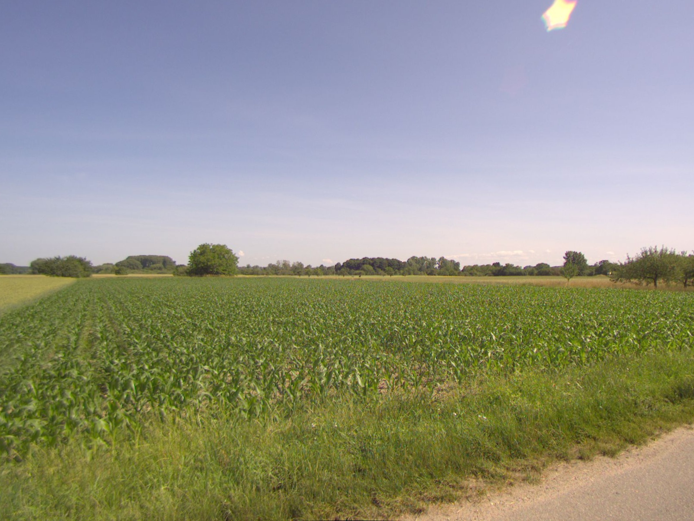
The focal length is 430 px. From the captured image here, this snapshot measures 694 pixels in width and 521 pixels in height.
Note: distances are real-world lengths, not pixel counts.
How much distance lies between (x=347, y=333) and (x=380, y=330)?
1.01m

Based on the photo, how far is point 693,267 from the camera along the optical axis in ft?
153

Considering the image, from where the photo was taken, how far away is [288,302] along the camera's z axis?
25.7 metres

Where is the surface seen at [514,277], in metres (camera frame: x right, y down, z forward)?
(27.02, 2.65, 68.47)

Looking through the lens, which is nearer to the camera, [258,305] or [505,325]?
[505,325]

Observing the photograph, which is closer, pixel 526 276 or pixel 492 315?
pixel 492 315

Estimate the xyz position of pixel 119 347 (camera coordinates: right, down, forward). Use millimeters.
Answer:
(-6805, 2504, 12880)

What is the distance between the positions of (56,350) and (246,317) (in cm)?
673

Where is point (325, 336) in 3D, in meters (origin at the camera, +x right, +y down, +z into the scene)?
(-0.66, 2.28, 13.40)

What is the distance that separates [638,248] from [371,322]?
54.8m

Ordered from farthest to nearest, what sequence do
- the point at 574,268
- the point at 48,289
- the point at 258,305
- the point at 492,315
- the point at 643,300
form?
the point at 574,268 → the point at 48,289 → the point at 643,300 → the point at 258,305 → the point at 492,315

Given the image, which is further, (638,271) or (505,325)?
(638,271)

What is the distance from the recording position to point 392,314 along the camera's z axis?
1670cm

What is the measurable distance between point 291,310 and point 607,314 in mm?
13627

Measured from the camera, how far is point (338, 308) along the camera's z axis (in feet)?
71.7

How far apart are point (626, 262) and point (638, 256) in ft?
6.15

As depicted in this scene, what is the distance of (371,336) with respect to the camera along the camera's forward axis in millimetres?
12154

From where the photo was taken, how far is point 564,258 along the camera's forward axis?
6708 centimetres

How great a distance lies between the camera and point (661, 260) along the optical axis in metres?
51.9

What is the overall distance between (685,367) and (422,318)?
36.9 ft

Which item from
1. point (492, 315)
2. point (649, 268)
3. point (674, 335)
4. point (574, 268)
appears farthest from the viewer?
point (574, 268)

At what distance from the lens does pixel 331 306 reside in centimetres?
2265

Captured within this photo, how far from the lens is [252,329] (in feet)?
42.1
